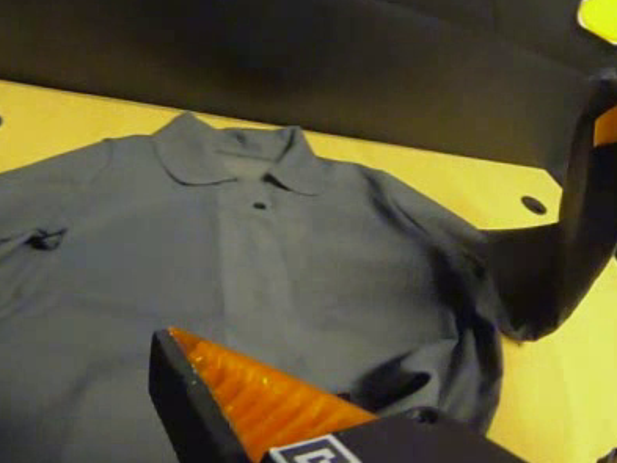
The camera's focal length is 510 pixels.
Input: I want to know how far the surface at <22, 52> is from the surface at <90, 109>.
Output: About 13cm.
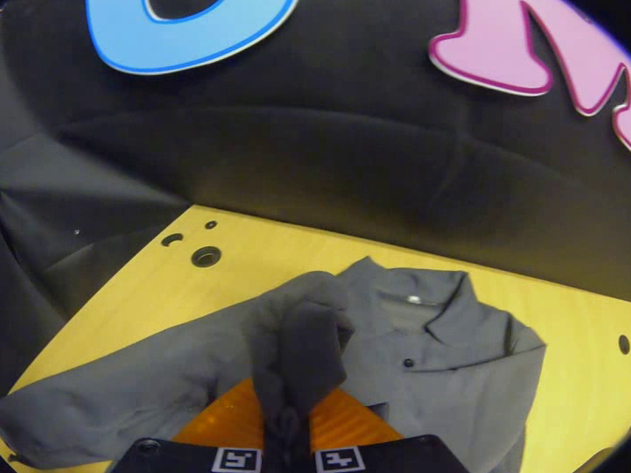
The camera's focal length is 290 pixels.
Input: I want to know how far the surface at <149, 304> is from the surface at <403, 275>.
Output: About 39cm.
